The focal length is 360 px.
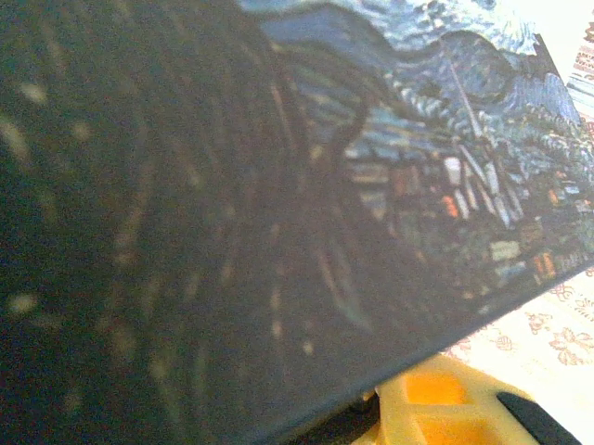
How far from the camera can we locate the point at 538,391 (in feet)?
2.066

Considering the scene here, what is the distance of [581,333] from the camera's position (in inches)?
24.58

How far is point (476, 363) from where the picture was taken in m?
0.687

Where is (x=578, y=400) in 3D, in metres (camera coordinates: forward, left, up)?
(0.601, -0.467, -0.297)

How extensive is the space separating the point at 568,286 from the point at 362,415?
2.513 feet

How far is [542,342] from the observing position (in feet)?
2.121

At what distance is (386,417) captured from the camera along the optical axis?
0.058m

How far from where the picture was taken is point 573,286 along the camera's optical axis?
0.648 m

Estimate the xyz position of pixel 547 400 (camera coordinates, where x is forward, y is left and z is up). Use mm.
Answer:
(620, -428, -309)

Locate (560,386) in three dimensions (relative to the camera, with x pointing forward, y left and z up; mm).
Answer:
(618, -449, -282)

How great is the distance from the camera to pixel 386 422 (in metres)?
0.058

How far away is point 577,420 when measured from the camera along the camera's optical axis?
58.8 centimetres

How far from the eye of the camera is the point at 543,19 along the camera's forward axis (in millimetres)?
398
